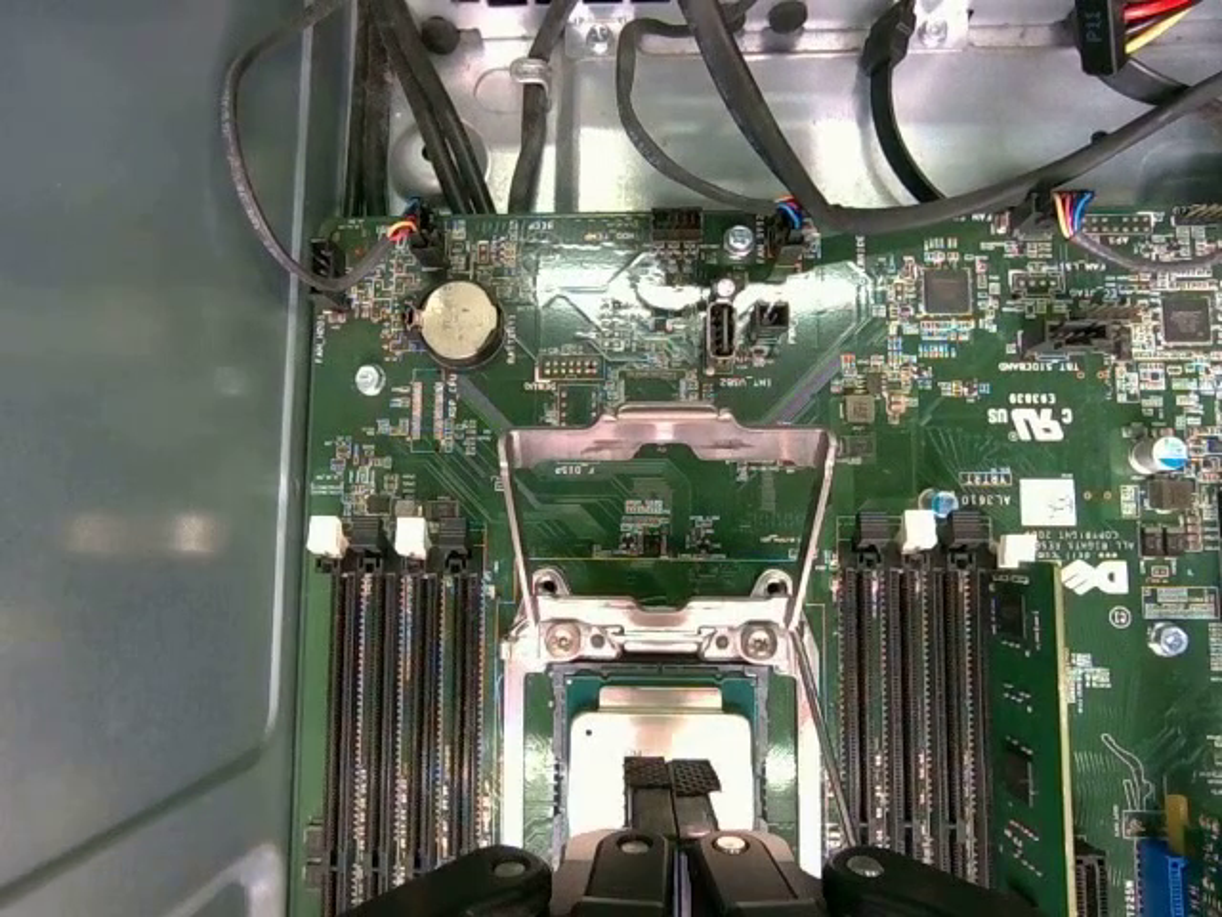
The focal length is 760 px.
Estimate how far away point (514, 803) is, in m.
0.181
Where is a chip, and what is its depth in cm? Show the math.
Position in the image: (1186, 310)
Opposite edges: (1186, 293), (1186, 344)
Span in pixels = 344 - 293 = 51 px
Physical span ≈ 1.3 cm
Depth = focal length × physical span / span in pixels = 760 × 1.3 / 51 = 19.4 cm
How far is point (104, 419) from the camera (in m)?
0.125
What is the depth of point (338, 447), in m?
0.193
